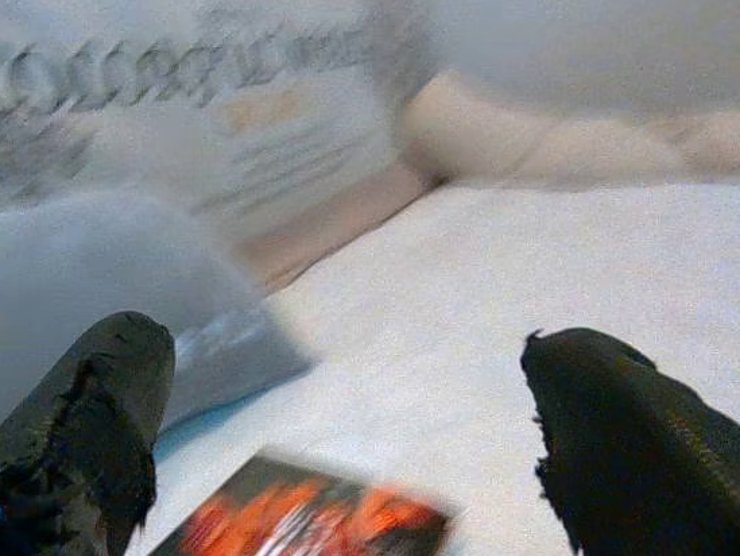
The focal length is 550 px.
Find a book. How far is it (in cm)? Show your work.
Pixel: (295, 544)
Endpoints: (166, 538), (446, 538)
Apparent size = 446 - 166 = 280 px
True size: about 15.5 cm
Depth = focal length * true size / apparent size = 550 * 15.5 / 280 = 30.4 cm
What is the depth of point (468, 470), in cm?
33.5
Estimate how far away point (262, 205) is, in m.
0.70
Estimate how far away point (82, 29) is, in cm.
53.3
